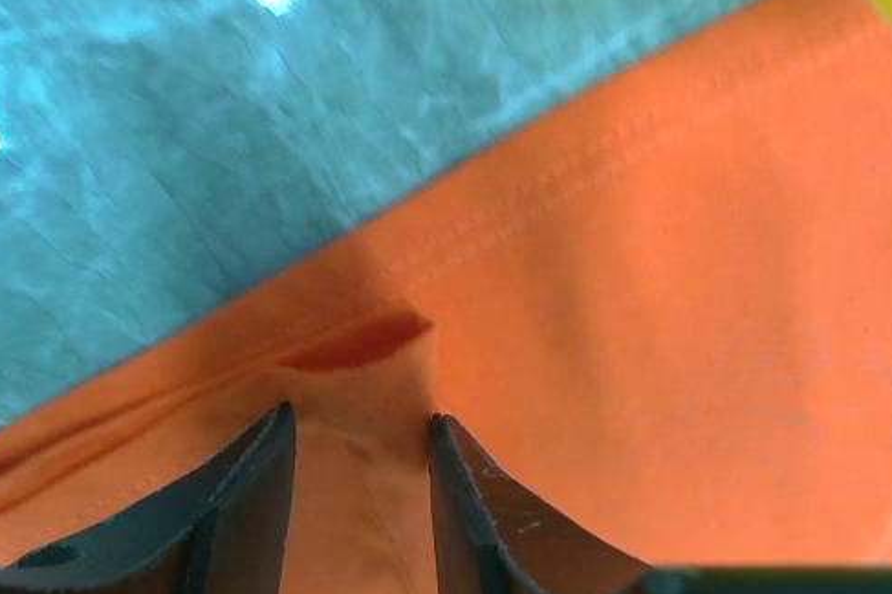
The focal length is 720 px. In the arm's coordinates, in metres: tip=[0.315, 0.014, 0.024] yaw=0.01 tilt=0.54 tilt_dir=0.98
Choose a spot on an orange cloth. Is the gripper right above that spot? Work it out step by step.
Orange cloth: at (685, 228)
Spot straight below the gripper: (348, 404)
Error right in the image ≈ 0.080 m
Error up in the image ≈ 0.033 m
Image right, in the arm's axes = (cos(yaw), sin(yaw)) = (cos(0.01), sin(0.01)) = (1.000, 0.010)
Image up, in the arm's axes = (-sin(yaw), cos(yaw)) = (-0.010, 1.000)
Move = error right * image right + error up * image up = 0.080 * (1.000, 0.010) + 0.033 * (-0.010, 1.000) = (0.080, 0.034) m
Target = tip + move = (0.315, 0.014) + (0.080, 0.034) = (0.395, 0.048) m
Distance to move = sqrt(0.080^2 + 0.034^2) = 0.087 m
Lined up (within 0.02 m)? 0.087 >= 0.02, so no
